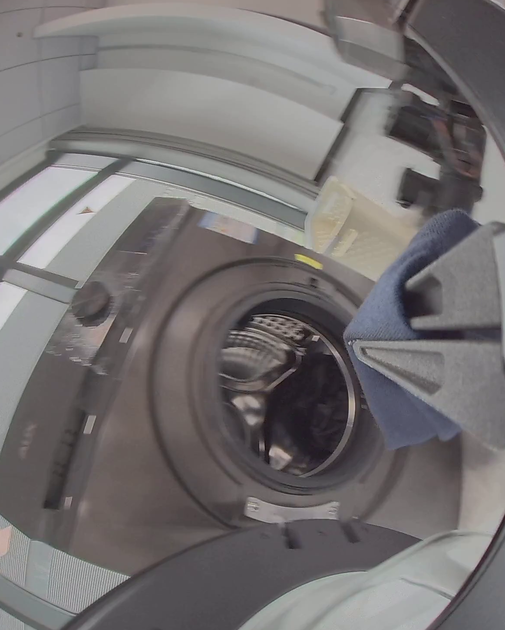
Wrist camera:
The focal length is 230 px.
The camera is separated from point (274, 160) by 2.2 m.
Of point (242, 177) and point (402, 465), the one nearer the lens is point (402, 465).
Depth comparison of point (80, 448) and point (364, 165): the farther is point (364, 165).
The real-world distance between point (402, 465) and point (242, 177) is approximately 2.2 m.
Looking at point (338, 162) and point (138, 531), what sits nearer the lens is point (138, 531).
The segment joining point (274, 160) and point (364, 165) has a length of 1.1 m.
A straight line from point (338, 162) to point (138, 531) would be 2.7 m long.
